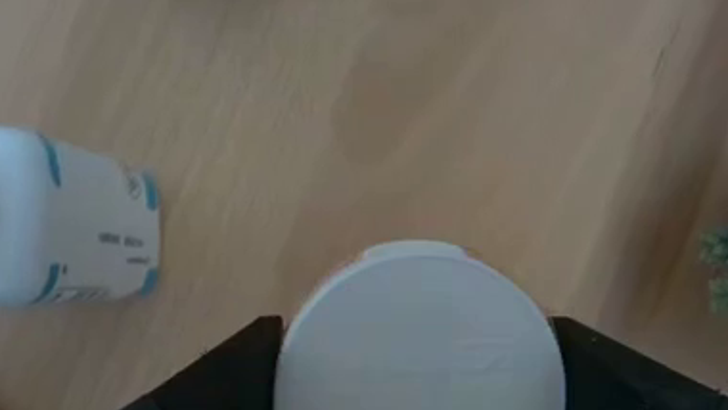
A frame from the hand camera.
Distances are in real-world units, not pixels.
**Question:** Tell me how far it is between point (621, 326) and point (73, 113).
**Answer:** That's roughly 25.6cm.

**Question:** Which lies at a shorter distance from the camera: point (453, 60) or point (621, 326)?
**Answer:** Point (453, 60), it seems.

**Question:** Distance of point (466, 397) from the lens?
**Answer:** Estimated at 9.3cm.

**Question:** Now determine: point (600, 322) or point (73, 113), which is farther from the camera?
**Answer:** The more distant is point (600, 322).

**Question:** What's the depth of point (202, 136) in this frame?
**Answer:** That's 17.6cm.

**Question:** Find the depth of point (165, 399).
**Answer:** The depth is 7.1cm.

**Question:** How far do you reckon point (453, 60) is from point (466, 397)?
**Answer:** Roughly 10.5cm in a straight line.

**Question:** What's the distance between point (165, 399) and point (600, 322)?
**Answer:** I get 27.1cm.

